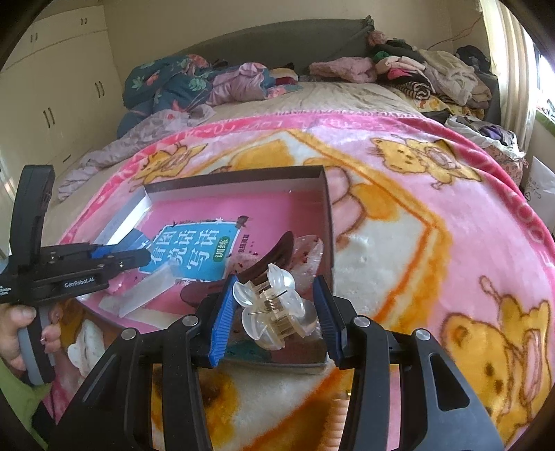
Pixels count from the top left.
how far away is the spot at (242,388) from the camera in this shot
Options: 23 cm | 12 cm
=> 12 cm
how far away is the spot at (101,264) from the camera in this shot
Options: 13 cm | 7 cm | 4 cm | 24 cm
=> 13 cm
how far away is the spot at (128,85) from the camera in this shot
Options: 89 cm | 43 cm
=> 89 cm
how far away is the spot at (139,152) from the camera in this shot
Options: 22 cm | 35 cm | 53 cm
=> 53 cm
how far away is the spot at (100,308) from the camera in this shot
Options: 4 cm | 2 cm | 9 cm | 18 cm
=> 18 cm
